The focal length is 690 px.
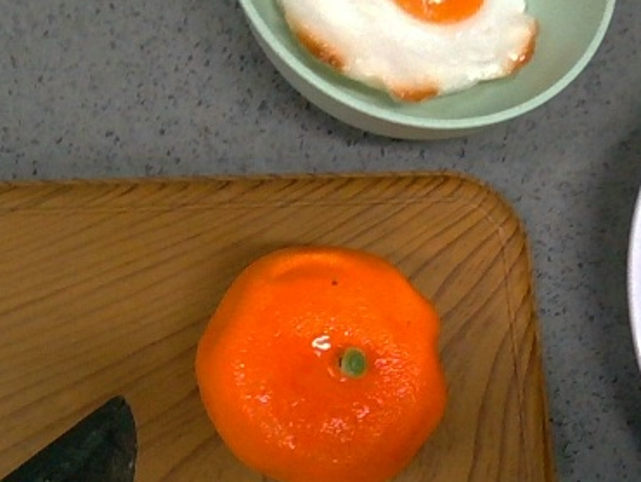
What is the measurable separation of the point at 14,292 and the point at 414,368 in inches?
5.39

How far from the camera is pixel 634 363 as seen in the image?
0.855 ft

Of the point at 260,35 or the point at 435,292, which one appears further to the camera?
the point at 435,292

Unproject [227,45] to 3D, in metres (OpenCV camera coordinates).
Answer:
(-0.035, -0.074, 0.275)

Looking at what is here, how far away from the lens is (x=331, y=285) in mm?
188

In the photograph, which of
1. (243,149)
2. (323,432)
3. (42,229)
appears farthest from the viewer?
(243,149)

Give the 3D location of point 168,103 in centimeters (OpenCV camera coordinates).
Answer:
(-5.6, -5.1, 26.6)

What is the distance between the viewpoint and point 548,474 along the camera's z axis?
0.24 metres

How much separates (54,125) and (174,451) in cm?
12.5

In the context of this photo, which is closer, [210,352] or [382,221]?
[210,352]

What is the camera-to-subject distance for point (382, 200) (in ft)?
0.83

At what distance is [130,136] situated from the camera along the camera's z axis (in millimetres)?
261

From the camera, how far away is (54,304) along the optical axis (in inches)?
9.19

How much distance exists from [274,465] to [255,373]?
1.02 inches

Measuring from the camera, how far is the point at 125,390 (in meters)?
0.23

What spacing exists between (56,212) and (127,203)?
0.92 inches

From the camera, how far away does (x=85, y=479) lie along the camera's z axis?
0.08 m

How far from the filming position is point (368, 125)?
233mm

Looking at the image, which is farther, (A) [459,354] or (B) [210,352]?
(A) [459,354]

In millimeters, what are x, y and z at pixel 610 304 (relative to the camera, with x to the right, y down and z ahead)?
(115, 25, 267)

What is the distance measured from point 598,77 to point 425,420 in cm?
18.2

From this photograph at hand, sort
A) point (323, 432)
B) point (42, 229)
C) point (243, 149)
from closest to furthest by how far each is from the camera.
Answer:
point (323, 432) < point (42, 229) < point (243, 149)

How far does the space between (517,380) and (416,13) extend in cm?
13.9
